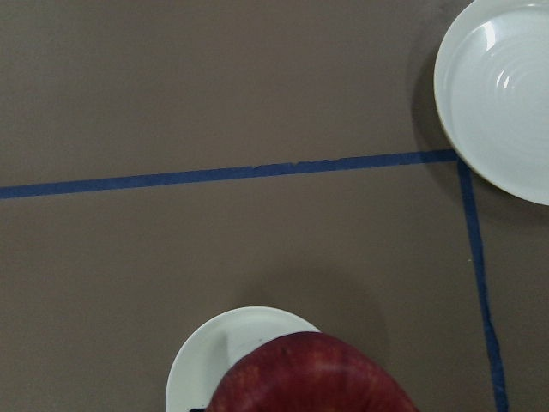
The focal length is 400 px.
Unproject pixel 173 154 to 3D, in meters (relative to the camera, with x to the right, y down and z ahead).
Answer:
(-0.083, -0.044, 0.328)

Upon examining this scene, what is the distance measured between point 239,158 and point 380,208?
12.0cm

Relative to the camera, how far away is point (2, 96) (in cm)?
33.9

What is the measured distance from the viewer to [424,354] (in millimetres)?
302

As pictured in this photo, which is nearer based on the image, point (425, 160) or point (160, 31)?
point (425, 160)

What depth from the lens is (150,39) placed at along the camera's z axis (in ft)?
1.119

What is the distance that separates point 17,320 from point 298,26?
33.2 centimetres

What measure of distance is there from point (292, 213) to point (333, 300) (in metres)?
0.075

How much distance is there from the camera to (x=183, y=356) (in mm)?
268

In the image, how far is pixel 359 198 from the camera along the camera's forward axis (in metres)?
0.319

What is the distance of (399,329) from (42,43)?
381 mm

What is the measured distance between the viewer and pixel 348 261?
313mm

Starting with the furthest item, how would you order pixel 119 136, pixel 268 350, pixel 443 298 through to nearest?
1. pixel 119 136
2. pixel 443 298
3. pixel 268 350

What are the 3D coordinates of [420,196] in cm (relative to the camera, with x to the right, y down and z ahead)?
(11.7, -0.9, 31.7)

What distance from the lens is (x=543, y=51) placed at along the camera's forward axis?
1.073 feet

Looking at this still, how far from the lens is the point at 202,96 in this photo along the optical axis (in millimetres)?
334

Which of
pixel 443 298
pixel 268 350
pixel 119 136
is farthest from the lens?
pixel 119 136

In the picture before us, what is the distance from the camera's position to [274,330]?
295mm

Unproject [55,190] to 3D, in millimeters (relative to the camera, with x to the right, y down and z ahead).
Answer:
(-180, -14, 327)

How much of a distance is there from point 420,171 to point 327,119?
86 mm

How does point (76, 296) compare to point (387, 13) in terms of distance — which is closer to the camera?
point (76, 296)

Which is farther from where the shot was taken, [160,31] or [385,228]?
[160,31]

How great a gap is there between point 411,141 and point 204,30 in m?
0.198
